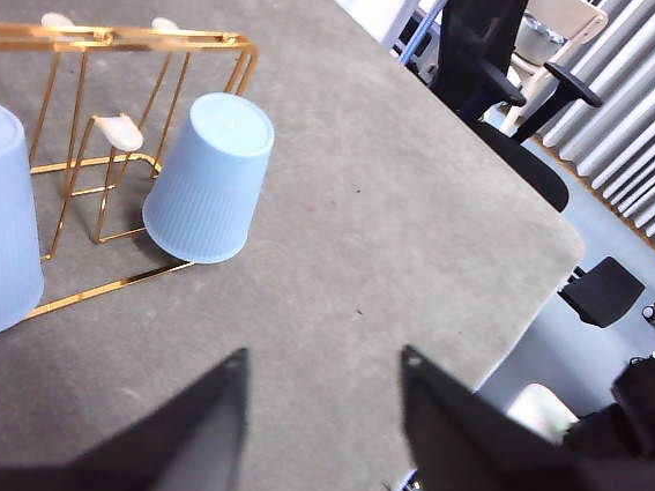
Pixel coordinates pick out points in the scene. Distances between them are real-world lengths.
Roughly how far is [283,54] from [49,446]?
0.622 metres

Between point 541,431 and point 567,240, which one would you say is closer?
point 541,431

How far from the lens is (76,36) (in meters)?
0.285

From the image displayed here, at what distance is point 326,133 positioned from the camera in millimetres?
690

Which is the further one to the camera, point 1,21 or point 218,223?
point 1,21

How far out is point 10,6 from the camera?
21.97 inches

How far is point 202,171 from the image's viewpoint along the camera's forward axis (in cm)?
32.8

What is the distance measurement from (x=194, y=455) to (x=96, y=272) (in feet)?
1.128

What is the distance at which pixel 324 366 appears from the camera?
0.443m

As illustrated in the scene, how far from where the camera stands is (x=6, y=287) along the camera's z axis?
275mm

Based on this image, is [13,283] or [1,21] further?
[1,21]

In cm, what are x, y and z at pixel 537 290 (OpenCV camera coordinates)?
(27.2, 5.8, 68.1)

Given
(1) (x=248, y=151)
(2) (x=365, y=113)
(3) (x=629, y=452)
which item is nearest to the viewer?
(1) (x=248, y=151)

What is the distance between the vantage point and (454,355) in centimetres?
52.7

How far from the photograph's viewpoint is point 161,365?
0.372m

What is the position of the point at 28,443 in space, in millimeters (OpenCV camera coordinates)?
(-173, 114, 300)

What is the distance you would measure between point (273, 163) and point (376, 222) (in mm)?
137

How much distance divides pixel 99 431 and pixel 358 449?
189mm

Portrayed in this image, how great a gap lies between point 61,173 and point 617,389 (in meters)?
0.523

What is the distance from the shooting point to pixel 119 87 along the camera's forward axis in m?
0.553

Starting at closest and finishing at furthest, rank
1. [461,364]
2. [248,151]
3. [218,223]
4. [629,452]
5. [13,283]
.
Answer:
1. [13,283]
2. [248,151]
3. [218,223]
4. [629,452]
5. [461,364]

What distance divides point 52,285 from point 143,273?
2.55 inches

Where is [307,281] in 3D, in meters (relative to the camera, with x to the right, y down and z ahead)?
(-0.019, 0.034, 0.499)
